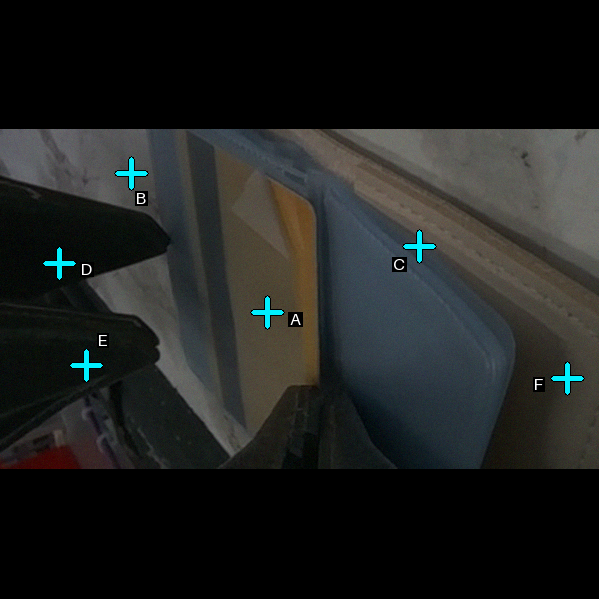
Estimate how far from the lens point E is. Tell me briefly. Estimated at 168 millimetres.
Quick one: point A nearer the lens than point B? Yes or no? yes
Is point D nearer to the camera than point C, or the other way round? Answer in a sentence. The closer one is point C.
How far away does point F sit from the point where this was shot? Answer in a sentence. I'd say 86 millimetres.
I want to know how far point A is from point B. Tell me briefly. ~119 millimetres
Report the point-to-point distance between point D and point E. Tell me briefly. Looks like 46 millimetres.
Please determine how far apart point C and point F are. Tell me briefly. Best guess: 31 millimetres.
